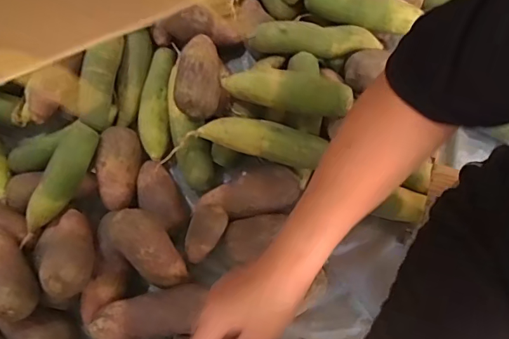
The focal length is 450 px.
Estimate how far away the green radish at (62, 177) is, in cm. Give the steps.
Edge pixels: (87, 124), (32, 234)
Real size ≈ 19.4 cm
Apparent size = sqrt((87 - 32)^2 + (234 - 124)^2) = 123 px
Depth = focal length * real size / apparent size = 450 * 19.4 / 123 = 71.0 cm
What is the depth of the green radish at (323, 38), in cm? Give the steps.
Edge pixels: (251, 35), (382, 46)
Real size ≈ 21.8 cm
Apparent size = sqrt((382 - 251)^2 + (46 - 35)^2) = 131 px
Depth = focal length * real size / apparent size = 450 * 21.8 / 131 = 74.9 cm
